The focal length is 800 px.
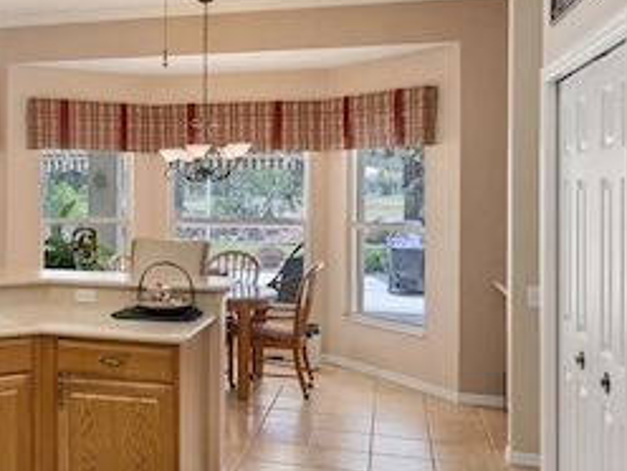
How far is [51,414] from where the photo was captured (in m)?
3.37

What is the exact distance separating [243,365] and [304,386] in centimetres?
49

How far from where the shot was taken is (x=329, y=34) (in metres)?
5.73

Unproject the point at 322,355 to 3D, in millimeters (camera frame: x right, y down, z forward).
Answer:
(30, 1012, 7067)

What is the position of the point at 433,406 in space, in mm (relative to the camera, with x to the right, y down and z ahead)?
(752, 1134, 5769)

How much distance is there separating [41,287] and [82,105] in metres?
2.95

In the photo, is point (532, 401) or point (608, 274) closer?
point (608, 274)

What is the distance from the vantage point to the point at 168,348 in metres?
3.33

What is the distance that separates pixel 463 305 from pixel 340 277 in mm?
1406

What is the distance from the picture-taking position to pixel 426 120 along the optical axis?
19.6ft

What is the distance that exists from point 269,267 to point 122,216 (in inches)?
55.0

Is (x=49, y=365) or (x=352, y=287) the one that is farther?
(x=352, y=287)

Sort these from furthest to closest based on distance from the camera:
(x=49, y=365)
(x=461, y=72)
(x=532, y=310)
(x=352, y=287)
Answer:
(x=352, y=287) → (x=461, y=72) → (x=532, y=310) → (x=49, y=365)

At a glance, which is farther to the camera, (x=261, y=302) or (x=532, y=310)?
(x=261, y=302)

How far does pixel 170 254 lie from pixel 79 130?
2975mm

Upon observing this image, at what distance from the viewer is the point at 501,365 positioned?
19.2ft

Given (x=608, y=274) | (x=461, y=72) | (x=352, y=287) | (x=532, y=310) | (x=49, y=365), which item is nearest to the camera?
(x=608, y=274)

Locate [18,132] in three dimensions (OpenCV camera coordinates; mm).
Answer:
(-2373, -824, 6109)

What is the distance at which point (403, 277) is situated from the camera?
22.1 ft

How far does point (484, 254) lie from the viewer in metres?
5.78

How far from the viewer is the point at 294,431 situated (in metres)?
5.01

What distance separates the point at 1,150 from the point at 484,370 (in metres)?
3.92

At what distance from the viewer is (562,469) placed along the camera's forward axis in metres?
3.47
